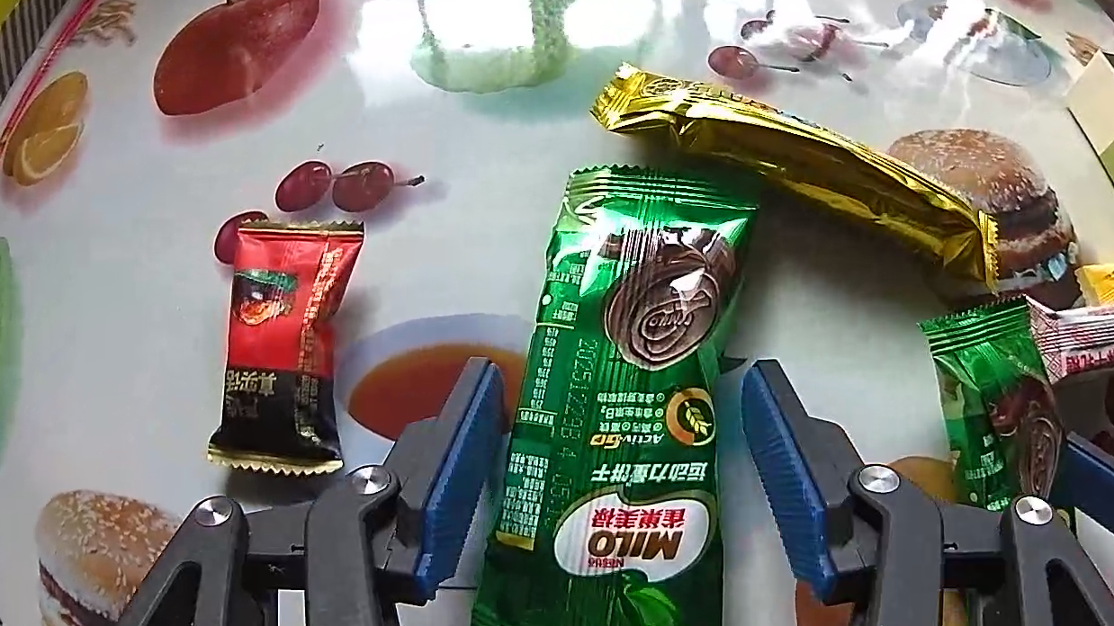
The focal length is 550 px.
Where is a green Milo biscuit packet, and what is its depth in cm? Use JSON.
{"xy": [599, 585], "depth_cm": 9.1}
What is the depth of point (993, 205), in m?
0.17
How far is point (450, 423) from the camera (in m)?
0.10
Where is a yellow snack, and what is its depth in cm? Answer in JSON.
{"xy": [813, 162], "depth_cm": 14.1}
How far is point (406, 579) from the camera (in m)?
0.06
